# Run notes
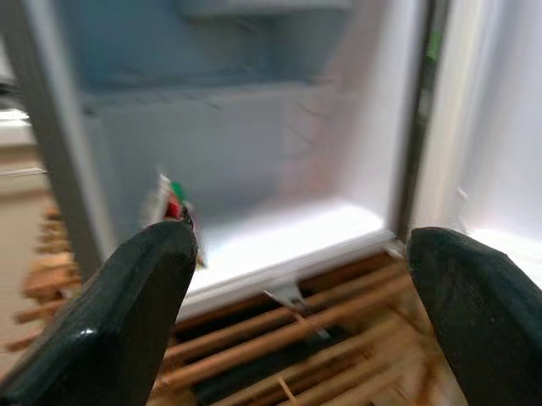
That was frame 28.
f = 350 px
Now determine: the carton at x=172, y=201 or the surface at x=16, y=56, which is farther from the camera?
carton at x=172, y=201
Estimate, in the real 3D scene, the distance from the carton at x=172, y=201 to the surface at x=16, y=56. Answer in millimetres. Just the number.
187
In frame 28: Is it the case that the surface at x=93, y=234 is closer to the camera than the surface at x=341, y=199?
yes
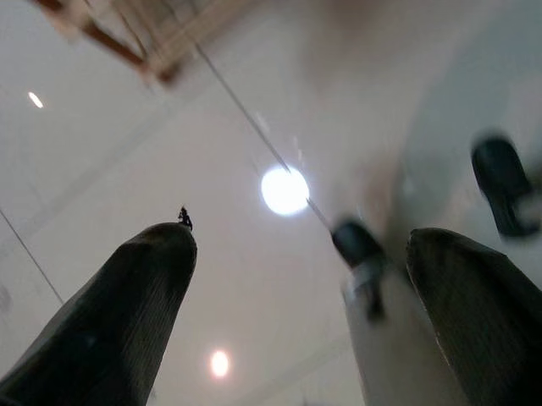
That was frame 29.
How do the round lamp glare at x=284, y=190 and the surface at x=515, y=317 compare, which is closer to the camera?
surface at x=515, y=317
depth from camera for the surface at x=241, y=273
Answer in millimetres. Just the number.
705
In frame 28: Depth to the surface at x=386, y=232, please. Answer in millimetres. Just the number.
486
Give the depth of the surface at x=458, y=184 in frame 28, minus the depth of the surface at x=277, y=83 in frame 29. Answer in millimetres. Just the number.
-320
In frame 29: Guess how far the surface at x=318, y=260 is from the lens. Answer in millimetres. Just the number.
670
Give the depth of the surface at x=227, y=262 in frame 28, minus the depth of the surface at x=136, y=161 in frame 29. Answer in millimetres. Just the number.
-301
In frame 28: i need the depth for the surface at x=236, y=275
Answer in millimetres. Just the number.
410
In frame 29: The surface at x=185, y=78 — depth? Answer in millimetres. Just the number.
678
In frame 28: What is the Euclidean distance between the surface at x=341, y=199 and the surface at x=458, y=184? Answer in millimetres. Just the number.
233
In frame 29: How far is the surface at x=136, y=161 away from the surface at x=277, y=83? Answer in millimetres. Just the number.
341
